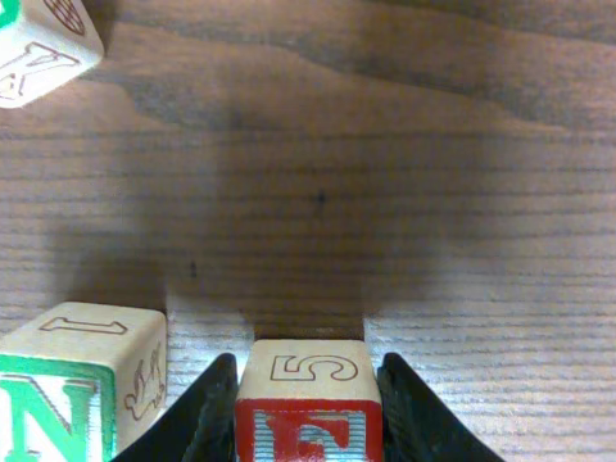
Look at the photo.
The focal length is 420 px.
viewer distance to pixel (299, 298):
111 millimetres
pixel (406, 407) depth:
73 millimetres
camera depth of pixel (34, 39):
79 millimetres
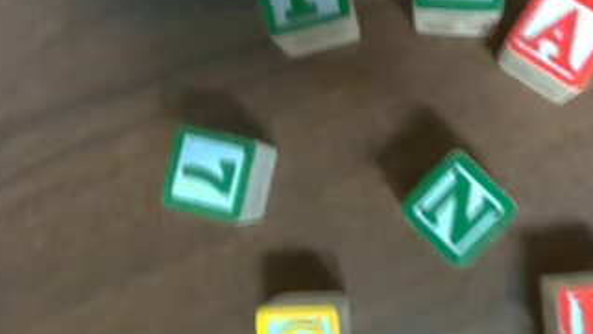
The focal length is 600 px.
viewer distance to pixel (351, 24):
219 millimetres
pixel (239, 194) depth:
214 millimetres
camera depth of pixel (226, 10):
251 millimetres
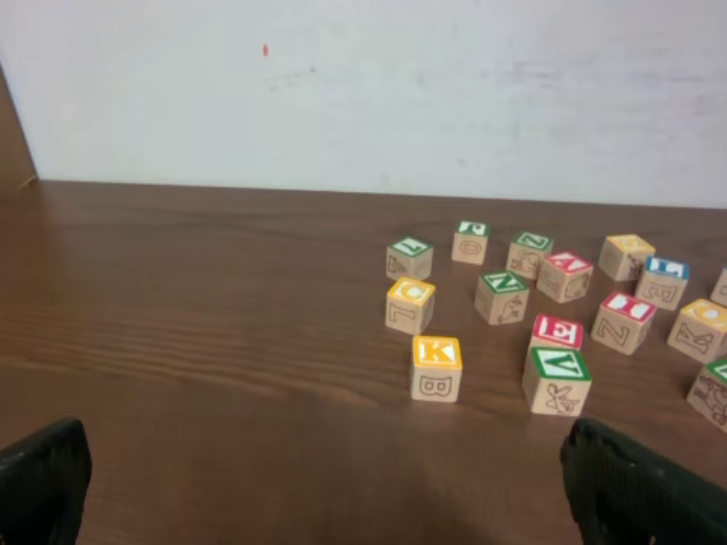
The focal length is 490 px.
viewer distance to pixel (124, 291):
426 millimetres
pixel (62, 286) depth:
431 millimetres
camera depth of pixel (9, 507):
72 millimetres
